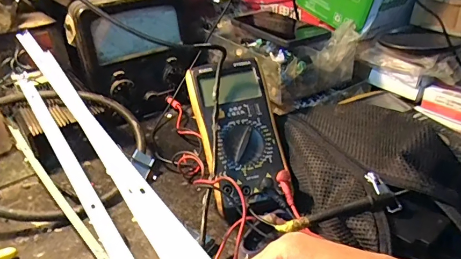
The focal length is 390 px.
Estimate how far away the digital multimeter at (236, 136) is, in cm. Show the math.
Opposite edges: (225, 62), (261, 213)
Real size ≈ 16.5 cm
Size in pixels = √((261 − 225)² + (213 − 62)²) = 155 px
Depth = focal length × real size / size in pixels = 390 × 16.5 / 155 = 41.5 cm
